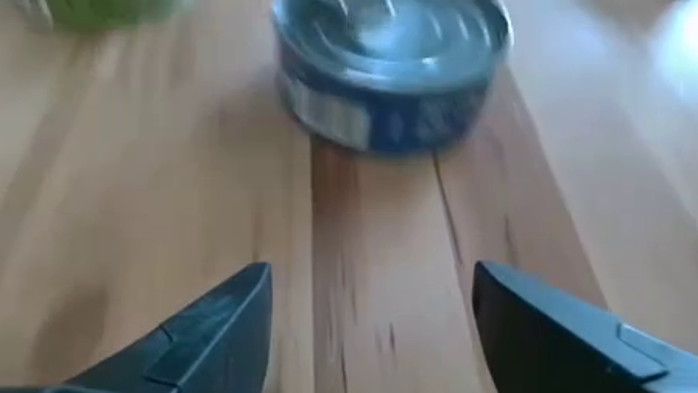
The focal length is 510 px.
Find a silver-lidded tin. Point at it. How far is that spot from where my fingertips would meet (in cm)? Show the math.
Where the fingertips would meet: pixel (382, 282), depth ≈ 10.9 cm
Silver-lidded tin: pixel (393, 31), depth ≈ 17.6 cm
Ahead = object depth - fingertip depth = 17.6 - 10.9 = 6.7 cm
Right of the fingertips ≈ 1.1 cm
Down from the fingertips ≈ -7.5 cm
Straight-line distance = √(ahead² + right² + down²) = √(6.7² + 1.1² + (-7.5)²) = 10.1 cm
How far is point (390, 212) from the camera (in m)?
0.166
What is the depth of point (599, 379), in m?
0.065
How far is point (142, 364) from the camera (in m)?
0.063
